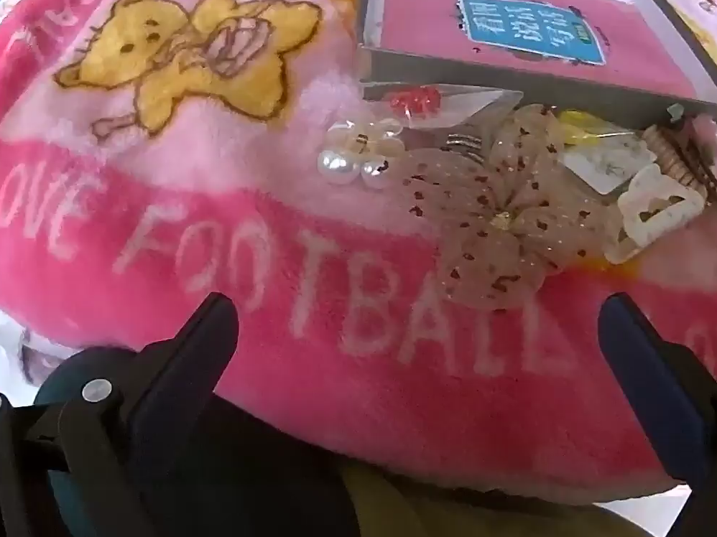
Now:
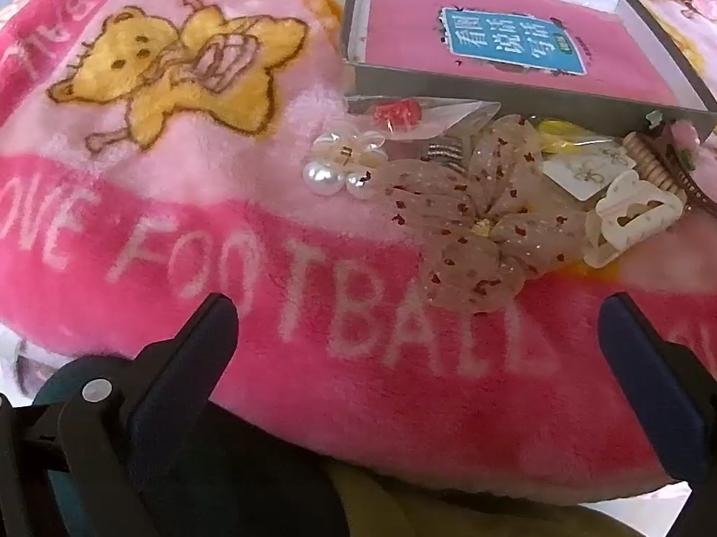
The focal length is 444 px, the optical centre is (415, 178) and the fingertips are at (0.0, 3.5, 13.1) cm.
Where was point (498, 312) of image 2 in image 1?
[517, 309]
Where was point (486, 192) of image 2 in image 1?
[507, 184]
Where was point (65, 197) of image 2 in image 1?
[70, 184]
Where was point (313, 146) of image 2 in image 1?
[328, 133]
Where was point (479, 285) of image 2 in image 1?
[499, 281]
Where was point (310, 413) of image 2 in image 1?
[322, 411]
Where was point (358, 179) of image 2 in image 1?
[374, 169]
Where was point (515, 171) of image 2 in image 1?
[536, 162]
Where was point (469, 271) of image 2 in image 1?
[488, 266]
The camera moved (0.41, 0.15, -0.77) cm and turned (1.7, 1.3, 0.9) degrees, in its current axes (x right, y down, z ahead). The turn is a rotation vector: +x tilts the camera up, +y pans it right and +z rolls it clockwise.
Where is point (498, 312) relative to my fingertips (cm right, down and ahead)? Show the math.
Match in image 1: (517, 309)
Lens distortion: too large to triangulate
Depth ≈ 21.1 cm
Right of the camera ≈ 4.2 cm
Down from the camera ≈ 6.7 cm
Offset = (right, down, depth) − fingertips = (4.2, 6.7, 21.1) − (0.0, 3.5, 13.1) = (4.2, 3.2, 8.0) cm
Would the fingertips close on that exact spot? no
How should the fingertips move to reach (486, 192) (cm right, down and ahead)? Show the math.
Match in image 1: (507, 184)
Lens distortion: small
Corrected for the turn = (507, 184) rotated by (-1.7, -1.3, -0.9) degrees = (497, 196)
Disparity in x = 497 − 486 = 11 px
Pixels from centre = 497 − 415 = 82 px
Depth = (focal length × move right − pixels from centre × move ahead) / disparity = (444 × 0.41 − 82 × (-0.77)) / 11 = (182.04 − (-63.14)) / 11 = 245.18 / 11 = 22.3 cm
Right of the camera = (x − centre x) × depth / focal length = (486 − 415) × 22.3 / 444 = 3.6 cm
Down from the camera = (y − centre y) × depth / focal length = (192 − 178) × 22.3 / 444 = 0.7 cm
Offset = (right, down, depth) − fingertips = (3.6, 0.7, 22.3) − (0.0, 3.5, 13.1) = (3.6, -2.8, 9.2) cm
Would the fingertips close on that exact spot? no
